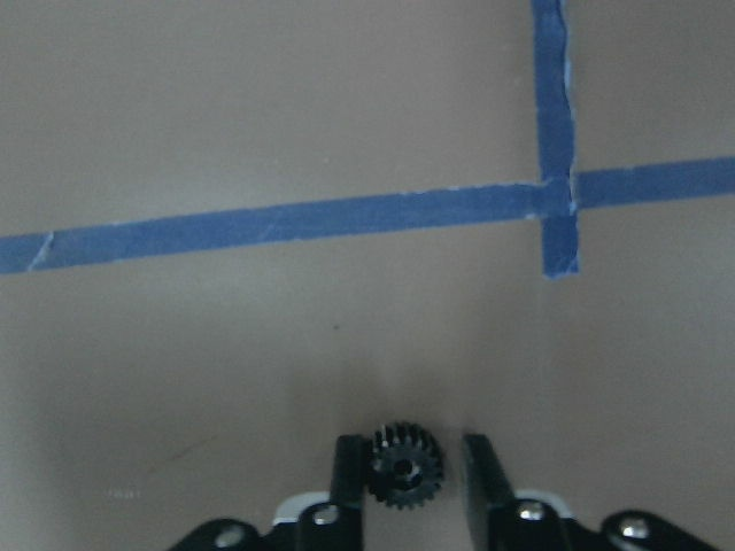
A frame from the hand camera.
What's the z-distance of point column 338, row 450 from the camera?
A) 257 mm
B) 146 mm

B)

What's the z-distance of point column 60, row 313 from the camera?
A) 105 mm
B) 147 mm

B)

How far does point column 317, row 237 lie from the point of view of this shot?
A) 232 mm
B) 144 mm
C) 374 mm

B)

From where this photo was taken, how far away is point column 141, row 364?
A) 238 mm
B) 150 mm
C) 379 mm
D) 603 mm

B)

